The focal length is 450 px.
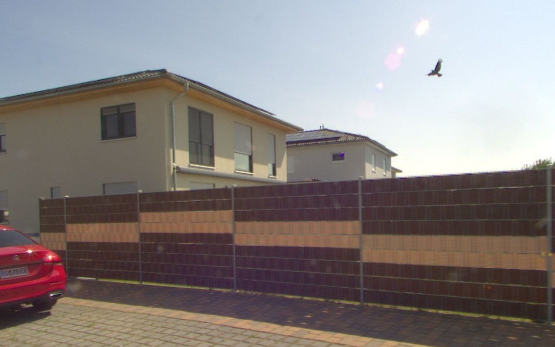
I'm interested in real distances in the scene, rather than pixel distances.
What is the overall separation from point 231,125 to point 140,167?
4.86m

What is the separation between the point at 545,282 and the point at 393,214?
2.11 meters

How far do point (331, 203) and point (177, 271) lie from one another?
12.0ft

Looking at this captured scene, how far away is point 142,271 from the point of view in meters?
9.40

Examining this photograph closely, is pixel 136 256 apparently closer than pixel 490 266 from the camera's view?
No

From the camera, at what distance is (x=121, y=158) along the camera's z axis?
55.0ft

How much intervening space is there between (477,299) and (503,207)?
3.99ft

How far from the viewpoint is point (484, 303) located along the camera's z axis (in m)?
5.58

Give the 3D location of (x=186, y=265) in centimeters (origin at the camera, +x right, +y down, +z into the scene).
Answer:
(-177, 172, 871)

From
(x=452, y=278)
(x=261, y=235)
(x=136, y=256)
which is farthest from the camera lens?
(x=136, y=256)

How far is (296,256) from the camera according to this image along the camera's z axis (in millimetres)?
7317

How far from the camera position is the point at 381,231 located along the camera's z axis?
651 cm

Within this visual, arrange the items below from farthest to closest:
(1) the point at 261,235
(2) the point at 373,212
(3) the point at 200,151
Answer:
(3) the point at 200,151
(1) the point at 261,235
(2) the point at 373,212

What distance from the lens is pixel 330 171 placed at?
105 feet

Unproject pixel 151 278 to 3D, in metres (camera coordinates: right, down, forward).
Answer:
(-2.60, 2.10, 9.25)

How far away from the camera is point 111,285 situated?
30.5ft

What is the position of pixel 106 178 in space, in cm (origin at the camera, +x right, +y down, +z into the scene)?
(-636, 21, 1706)

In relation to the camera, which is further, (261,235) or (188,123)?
(188,123)

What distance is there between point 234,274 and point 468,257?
4107mm

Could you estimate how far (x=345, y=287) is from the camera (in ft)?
22.2

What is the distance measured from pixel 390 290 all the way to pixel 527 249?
6.22ft

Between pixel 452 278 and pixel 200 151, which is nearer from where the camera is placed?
pixel 452 278

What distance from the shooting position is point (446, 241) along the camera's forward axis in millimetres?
5985
